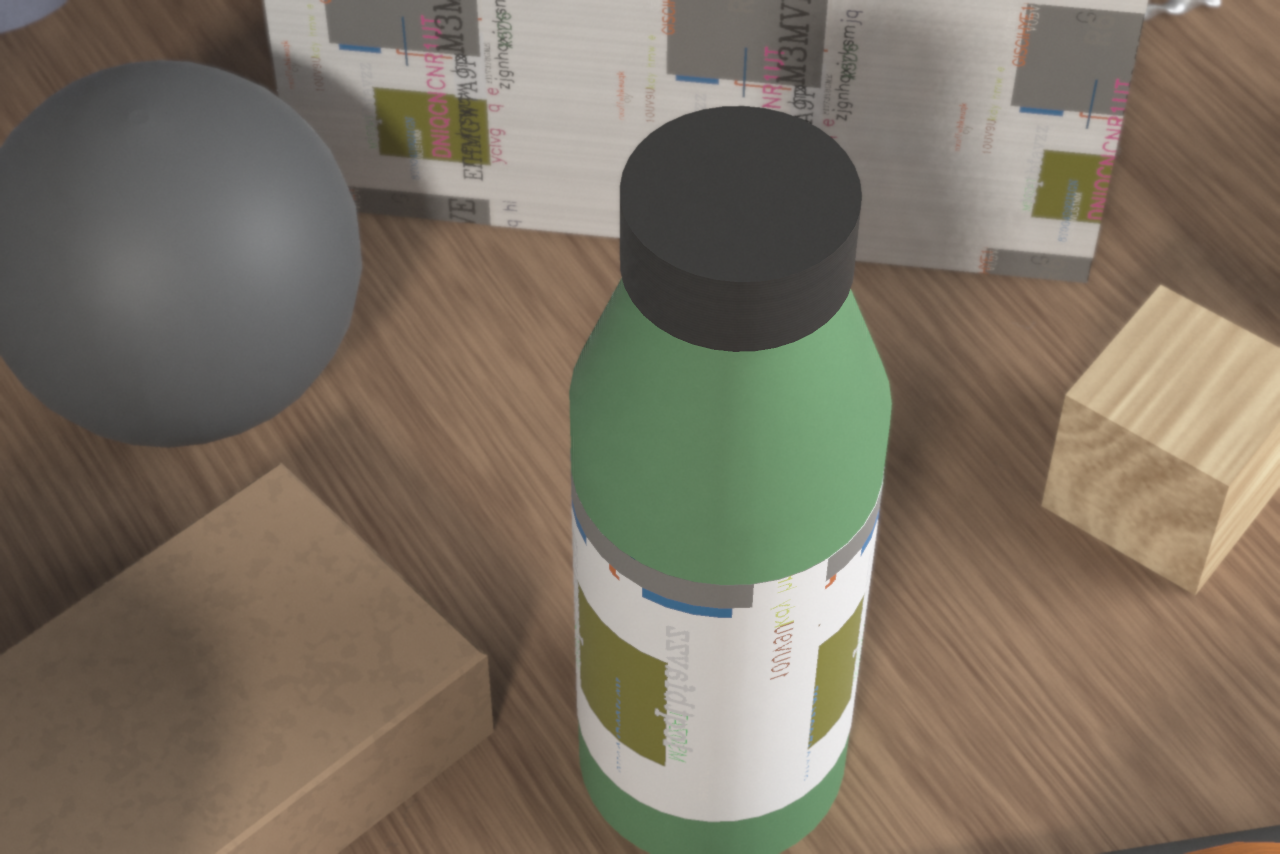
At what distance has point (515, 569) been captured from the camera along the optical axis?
0.438 metres

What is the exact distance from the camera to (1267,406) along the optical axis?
16.59 inches

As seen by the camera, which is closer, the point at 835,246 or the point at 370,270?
the point at 835,246

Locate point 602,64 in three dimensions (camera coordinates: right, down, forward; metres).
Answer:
(-0.007, -0.065, 0.450)

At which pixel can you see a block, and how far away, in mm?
[1171, 439], 417 mm

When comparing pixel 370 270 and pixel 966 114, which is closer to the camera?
pixel 966 114

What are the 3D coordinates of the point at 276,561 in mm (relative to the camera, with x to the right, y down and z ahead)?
(-59, 22, 409)

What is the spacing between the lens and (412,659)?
0.398 meters

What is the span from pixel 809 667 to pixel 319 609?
3.37 inches

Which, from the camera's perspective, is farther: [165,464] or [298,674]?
[165,464]

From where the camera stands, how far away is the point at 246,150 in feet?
1.360

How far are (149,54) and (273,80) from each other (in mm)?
27

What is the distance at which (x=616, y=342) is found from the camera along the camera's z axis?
0.327 meters

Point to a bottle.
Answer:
(725,488)

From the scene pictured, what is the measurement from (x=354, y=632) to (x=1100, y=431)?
0.421 ft

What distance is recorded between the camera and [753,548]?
33.4 cm

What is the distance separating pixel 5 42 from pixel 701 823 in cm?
23.6

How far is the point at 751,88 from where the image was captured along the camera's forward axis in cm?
45.0

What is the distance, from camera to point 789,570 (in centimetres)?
34.1
